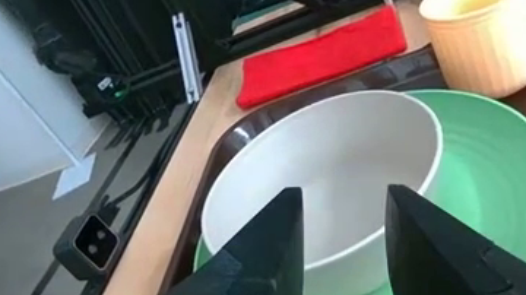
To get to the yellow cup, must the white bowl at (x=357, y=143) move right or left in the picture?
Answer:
right
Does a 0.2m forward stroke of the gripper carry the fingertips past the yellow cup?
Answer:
no
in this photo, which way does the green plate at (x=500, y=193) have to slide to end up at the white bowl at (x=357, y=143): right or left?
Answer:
left
